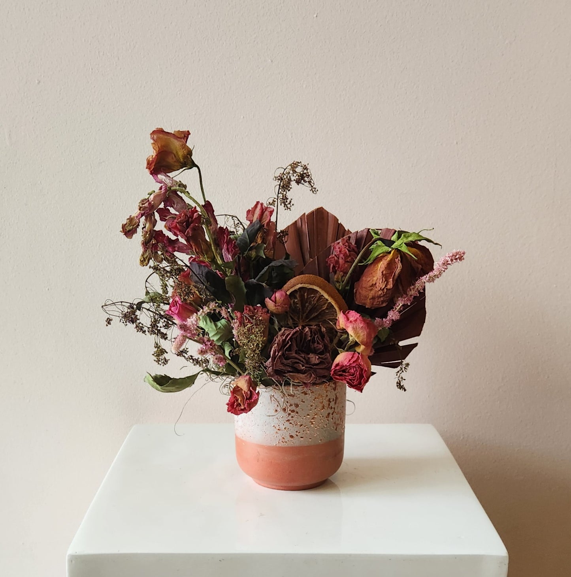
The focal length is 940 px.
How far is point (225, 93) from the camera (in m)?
1.22
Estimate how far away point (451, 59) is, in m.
1.21
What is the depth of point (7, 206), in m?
1.23
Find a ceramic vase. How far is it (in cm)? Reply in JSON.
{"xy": [293, 436], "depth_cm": 99.9}
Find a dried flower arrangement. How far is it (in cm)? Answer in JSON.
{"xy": [270, 287], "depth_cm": 98.1}
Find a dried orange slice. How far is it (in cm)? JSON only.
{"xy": [313, 302], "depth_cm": 96.3}
